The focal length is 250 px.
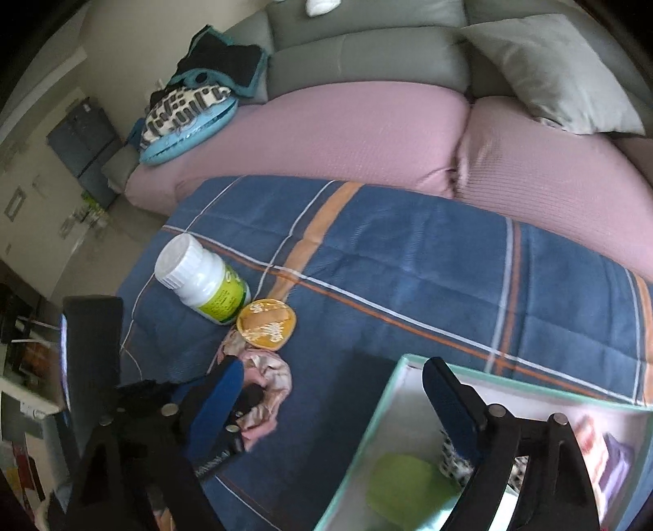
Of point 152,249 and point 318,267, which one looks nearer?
point 318,267

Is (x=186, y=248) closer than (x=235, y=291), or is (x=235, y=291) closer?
(x=186, y=248)

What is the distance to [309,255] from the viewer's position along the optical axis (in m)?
0.258

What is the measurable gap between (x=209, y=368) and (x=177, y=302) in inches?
4.52

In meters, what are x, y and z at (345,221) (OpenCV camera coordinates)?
(0.017, -0.074, 0.271)

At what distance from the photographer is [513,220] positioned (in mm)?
221

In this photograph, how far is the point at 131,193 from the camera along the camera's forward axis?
91.1 cm

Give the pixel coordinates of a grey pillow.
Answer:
[551,70]

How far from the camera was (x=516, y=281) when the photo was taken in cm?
18.4

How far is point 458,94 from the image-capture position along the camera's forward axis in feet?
1.615

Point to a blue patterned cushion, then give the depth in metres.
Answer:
[188, 119], 0.643 metres

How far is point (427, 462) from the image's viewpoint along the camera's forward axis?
5.01 inches

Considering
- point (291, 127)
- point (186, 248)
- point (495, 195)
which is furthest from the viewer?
point (291, 127)

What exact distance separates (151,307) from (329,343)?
0.270 meters

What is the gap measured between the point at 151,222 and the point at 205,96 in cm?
131.8

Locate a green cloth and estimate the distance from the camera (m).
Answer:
[404, 490], 0.118 m

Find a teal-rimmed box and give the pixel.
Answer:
(392,392)

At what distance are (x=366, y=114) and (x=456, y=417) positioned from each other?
0.537 metres

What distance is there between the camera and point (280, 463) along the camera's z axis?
0.166 m

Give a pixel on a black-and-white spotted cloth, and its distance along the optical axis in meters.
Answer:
(453, 466), 0.110 meters

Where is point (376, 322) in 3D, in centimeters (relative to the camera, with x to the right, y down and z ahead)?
(3.8, 2.8, 20.6)

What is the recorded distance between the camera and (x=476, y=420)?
6.3 centimetres
